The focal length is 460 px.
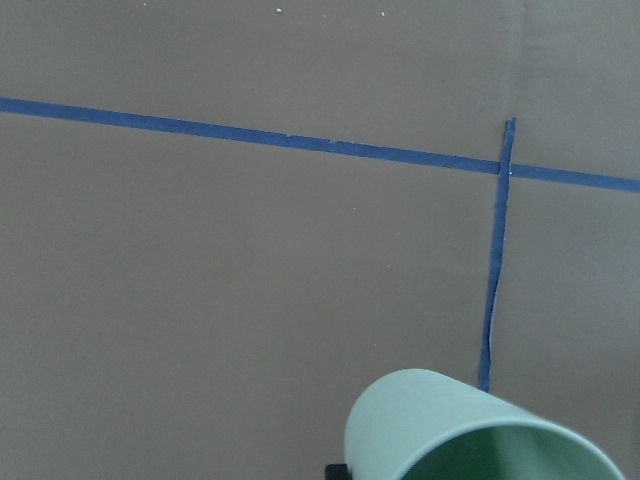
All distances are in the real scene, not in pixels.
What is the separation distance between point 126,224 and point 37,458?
0.18 m

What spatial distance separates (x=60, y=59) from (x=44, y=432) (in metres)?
0.28

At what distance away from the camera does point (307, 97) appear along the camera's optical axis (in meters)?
0.36

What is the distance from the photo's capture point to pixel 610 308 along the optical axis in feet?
1.22

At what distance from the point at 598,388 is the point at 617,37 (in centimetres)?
28.5

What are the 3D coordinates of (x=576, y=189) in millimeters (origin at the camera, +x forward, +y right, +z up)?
(371, 205, 42)

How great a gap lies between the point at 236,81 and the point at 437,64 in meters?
0.16

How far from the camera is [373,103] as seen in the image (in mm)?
362

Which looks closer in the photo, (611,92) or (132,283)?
(132,283)

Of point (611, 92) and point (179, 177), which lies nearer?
point (179, 177)

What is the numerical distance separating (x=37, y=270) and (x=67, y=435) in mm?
123

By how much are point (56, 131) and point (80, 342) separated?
0.16 meters

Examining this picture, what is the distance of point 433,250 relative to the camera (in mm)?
363

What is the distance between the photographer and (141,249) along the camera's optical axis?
1.141 ft

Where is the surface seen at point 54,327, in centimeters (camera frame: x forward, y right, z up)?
(34.2, -19.6, -6.3)

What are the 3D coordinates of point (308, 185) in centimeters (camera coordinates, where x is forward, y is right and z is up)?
(35.8, -0.9, 4.4)

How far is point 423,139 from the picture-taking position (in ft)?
1.20

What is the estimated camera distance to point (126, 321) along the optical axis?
0.35 meters

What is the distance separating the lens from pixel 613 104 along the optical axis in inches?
14.77

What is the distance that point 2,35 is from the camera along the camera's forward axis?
341 millimetres
